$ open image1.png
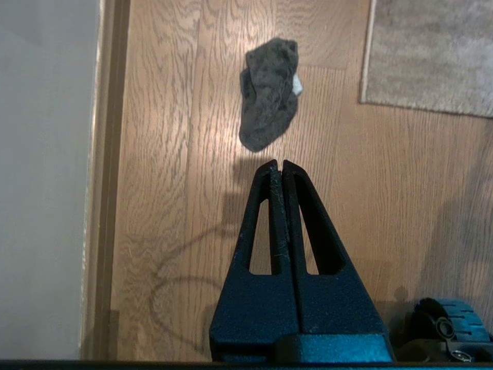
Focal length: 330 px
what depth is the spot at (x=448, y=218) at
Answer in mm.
595 millimeters.
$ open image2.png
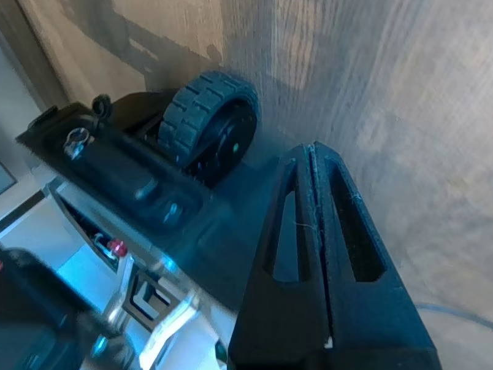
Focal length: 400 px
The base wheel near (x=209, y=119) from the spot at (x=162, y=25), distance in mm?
194 millimeters.
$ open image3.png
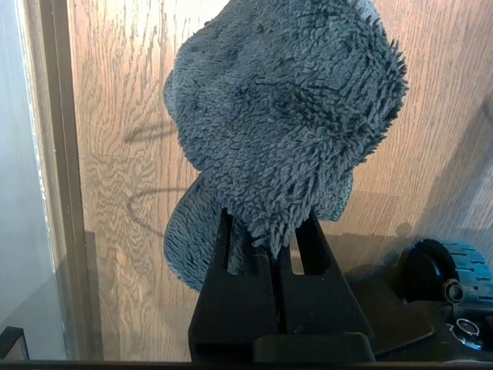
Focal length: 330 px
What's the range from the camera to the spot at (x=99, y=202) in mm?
524 millimeters.
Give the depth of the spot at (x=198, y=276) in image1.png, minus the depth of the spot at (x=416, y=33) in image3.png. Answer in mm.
169 millimeters.
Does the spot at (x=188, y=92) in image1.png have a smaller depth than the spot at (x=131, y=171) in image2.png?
No.
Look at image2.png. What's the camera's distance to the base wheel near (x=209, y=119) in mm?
453 millimeters.
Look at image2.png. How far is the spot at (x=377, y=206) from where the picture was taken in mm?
506 millimeters.
